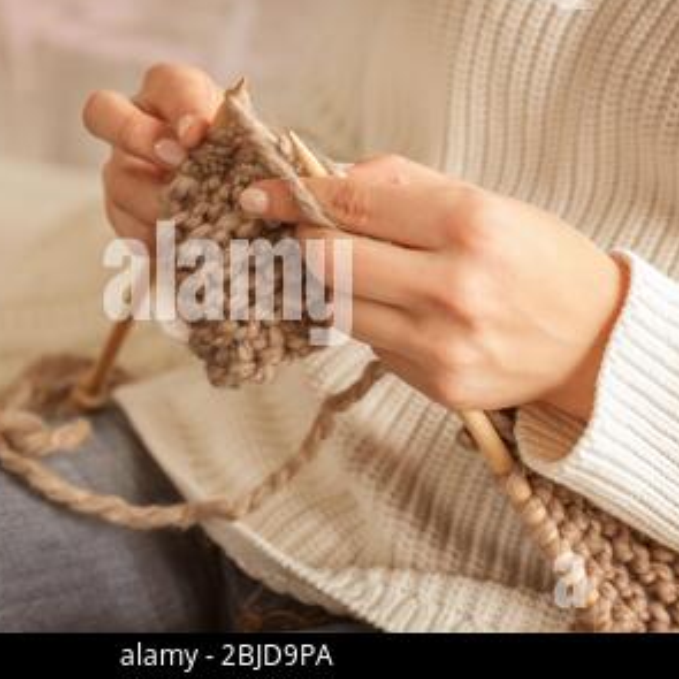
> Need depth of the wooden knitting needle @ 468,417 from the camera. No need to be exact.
roughly 68 cm
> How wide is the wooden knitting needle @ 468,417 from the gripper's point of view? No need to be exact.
roughly 1 cm
